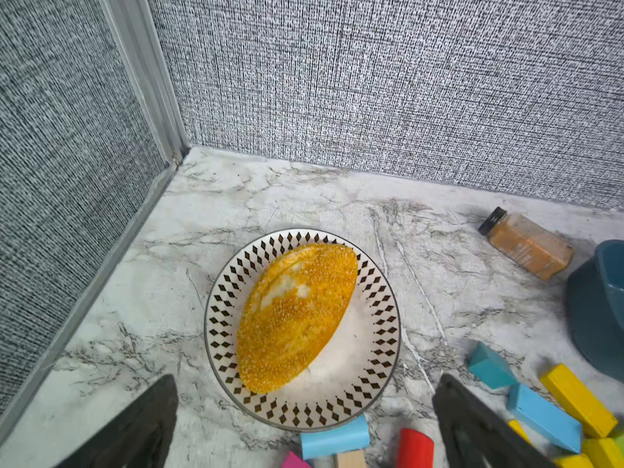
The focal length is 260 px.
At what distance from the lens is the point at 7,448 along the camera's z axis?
0.689ft

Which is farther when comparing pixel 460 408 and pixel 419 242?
pixel 419 242

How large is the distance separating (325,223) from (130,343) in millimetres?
277

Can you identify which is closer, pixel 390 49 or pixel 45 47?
pixel 45 47

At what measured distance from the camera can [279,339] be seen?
8.91 inches

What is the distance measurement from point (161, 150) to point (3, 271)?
0.269 m

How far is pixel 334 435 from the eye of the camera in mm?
223

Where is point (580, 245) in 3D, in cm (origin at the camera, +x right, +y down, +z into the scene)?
(41.1, 1.6, 41.8)

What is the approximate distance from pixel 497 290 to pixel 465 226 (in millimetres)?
104

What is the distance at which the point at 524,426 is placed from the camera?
268 millimetres

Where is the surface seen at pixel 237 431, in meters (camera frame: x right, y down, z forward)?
(-0.069, 0.172, 0.237)

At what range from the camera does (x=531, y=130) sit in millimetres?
434

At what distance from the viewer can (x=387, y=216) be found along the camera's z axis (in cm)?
41.4

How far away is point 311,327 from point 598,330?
0.317 metres

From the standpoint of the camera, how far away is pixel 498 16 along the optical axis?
346 mm

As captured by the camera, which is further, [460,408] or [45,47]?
[45,47]

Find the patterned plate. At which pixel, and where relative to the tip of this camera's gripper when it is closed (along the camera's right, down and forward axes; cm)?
(218, 324), offset (-9.2, 3.5, 16.8)

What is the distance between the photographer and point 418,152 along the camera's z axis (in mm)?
473
